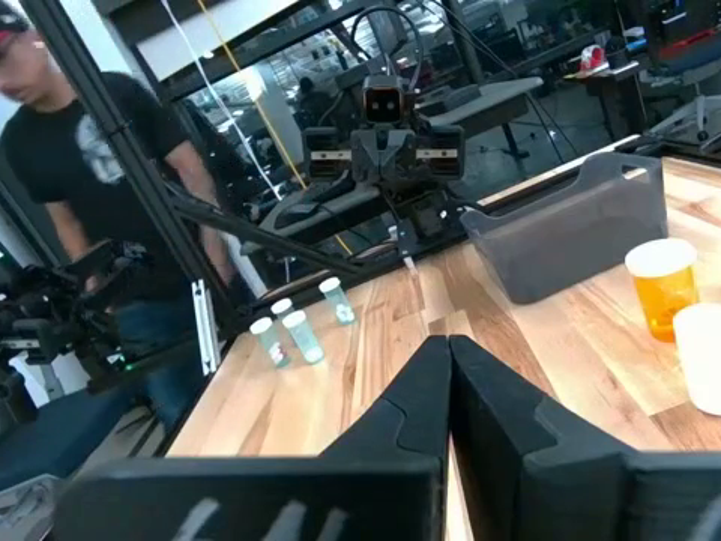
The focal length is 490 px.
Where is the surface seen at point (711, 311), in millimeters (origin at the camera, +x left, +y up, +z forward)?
(-198, -23, 255)

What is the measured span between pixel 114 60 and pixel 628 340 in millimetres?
3833

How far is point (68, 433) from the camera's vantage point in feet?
5.507

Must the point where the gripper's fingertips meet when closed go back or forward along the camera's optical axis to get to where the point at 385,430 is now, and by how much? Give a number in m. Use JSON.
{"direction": "back", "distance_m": 0.044}

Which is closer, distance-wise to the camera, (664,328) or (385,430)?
(385,430)

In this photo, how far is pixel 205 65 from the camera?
3.496m

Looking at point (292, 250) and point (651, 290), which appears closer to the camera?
point (651, 290)

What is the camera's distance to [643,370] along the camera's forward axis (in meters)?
0.325

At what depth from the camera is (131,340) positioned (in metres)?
0.932

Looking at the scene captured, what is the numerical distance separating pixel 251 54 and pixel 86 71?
3038 millimetres

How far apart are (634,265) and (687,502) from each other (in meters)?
0.348

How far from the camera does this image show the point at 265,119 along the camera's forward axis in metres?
3.537

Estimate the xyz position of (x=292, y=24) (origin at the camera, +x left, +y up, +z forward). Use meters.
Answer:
(0.455, 1.672, 3.351)

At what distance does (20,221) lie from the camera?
2793mm

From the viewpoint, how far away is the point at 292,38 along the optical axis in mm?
3374

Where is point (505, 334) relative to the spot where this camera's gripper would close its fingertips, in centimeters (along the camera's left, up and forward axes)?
(-11.6, -4.2, 34.1)

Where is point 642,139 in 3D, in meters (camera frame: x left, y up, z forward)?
(-0.445, 0.208, 0.724)

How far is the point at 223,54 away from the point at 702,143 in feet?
11.348

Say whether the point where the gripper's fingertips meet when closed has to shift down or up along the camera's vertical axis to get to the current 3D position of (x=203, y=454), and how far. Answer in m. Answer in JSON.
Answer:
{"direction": "down", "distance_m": 0.167}

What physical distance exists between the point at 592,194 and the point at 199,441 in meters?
0.474

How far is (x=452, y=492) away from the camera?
313 millimetres

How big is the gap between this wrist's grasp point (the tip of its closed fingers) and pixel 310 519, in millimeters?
75

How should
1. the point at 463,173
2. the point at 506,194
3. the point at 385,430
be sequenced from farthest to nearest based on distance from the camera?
the point at 506,194 > the point at 463,173 > the point at 385,430

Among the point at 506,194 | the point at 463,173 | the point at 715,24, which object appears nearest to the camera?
the point at 463,173

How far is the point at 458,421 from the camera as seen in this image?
8.7 centimetres

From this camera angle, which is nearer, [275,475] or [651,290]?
[275,475]

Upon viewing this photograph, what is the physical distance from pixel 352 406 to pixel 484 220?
266mm
